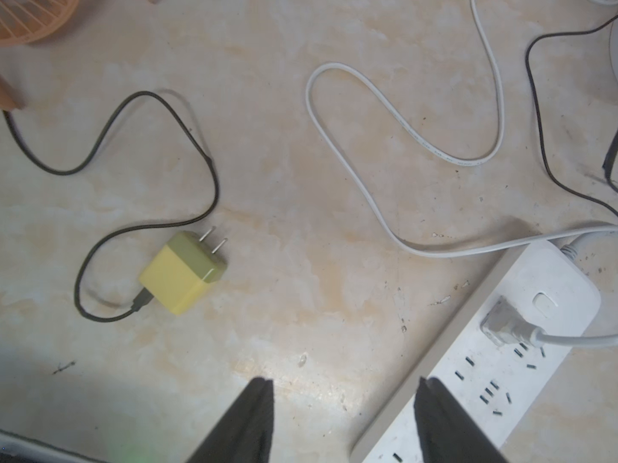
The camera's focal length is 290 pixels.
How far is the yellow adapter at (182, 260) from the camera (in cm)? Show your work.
True size ≈ 4.1 cm
Edge pixels: (165, 244), (210, 286)
Size in pixels = √((210 − 165)² + (286 − 244)²) = 62 px
Distance from the camera = focal length × true size / size in pixels = 290 × 4.1 / 62 = 19.2 cm
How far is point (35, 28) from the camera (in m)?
0.21
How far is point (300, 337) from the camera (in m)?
0.23
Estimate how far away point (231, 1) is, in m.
0.24
